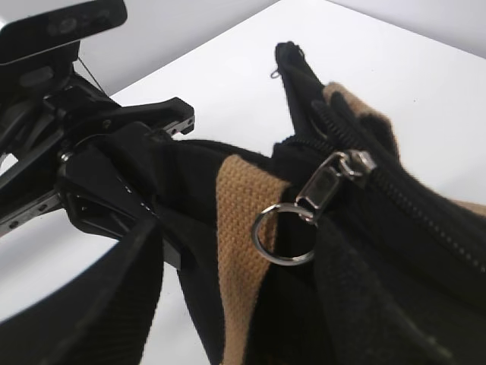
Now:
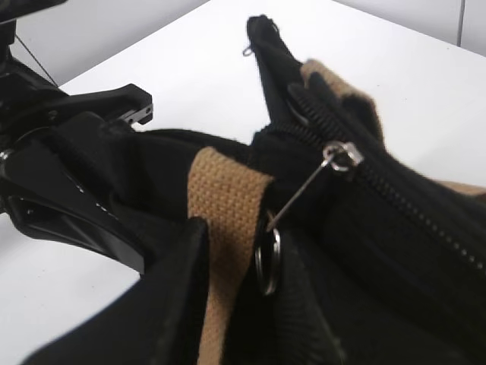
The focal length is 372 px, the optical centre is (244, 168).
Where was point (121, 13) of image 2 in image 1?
[168, 29]
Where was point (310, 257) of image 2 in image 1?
on the gripper
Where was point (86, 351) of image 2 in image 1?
on the gripper
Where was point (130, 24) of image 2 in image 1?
[176, 40]
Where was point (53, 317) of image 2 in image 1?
hidden
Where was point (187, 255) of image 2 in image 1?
on the gripper
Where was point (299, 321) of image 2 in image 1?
on the gripper
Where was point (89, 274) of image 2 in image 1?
hidden
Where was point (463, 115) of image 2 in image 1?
out of view
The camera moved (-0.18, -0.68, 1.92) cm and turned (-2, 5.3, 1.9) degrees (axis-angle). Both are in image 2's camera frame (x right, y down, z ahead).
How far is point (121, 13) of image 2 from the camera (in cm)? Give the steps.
Same point in image 1: (168, 29)
Lens distortion: small
Without the rotation = (168, 29) rotated by (2, -5.3, -1.9) degrees = (125, 14)
Shift in x = 125 - 121 = 4 px, too small to triangulate
Depth by eye ≈ 58.7 cm
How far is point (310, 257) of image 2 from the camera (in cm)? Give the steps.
Same point in image 1: it moves with the camera, so can't triangulate
Depth by eye ≈ 9.1 cm
